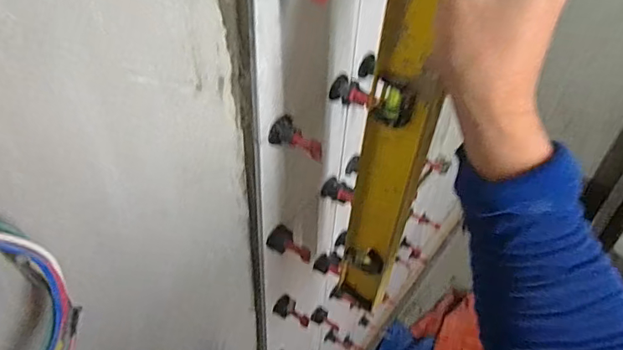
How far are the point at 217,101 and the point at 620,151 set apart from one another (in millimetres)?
1754

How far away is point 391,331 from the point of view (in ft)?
5.47

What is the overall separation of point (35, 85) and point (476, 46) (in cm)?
24.3

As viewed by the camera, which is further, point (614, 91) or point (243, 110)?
point (614, 91)

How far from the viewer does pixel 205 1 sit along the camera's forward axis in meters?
0.34

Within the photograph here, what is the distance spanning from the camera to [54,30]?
0.27 m

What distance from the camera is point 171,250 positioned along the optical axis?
44.6 cm

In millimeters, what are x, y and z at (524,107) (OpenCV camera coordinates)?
(119, -38, 271)

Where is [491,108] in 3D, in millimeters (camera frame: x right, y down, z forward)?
(99, -37, 268)

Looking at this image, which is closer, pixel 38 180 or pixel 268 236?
pixel 38 180

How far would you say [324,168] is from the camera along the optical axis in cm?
59.2

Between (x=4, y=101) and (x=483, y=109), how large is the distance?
26.1 cm

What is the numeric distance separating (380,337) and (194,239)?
4.264 feet

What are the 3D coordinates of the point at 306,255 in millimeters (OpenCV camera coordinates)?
(-6, 90, 544)

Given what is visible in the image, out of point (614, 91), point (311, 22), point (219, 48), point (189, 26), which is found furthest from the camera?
point (614, 91)

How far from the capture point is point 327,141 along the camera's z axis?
0.56 meters

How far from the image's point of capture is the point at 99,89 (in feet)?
1.01

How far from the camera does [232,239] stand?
0.53 metres

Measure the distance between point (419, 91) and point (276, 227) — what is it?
24.8cm

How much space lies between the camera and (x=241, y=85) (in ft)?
1.37

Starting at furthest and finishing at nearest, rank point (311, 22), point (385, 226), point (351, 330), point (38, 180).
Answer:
1. point (351, 330)
2. point (385, 226)
3. point (311, 22)
4. point (38, 180)

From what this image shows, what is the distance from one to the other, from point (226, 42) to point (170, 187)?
12.6 centimetres

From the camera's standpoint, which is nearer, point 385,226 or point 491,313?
point 491,313
